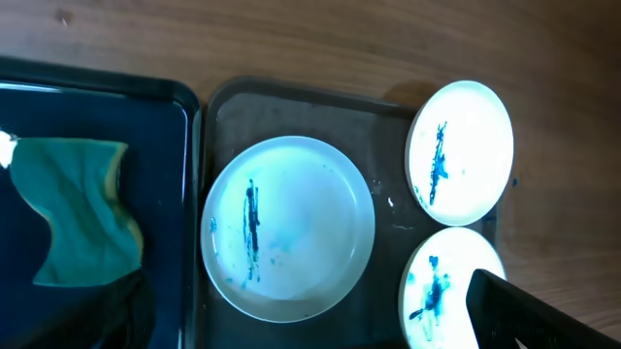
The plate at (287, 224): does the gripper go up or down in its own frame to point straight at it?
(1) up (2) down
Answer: 2
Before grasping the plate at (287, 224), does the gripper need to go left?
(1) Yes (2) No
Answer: 1
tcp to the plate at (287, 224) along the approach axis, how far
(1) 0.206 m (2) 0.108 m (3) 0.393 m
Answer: 1
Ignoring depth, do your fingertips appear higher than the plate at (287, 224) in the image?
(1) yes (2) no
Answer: 2
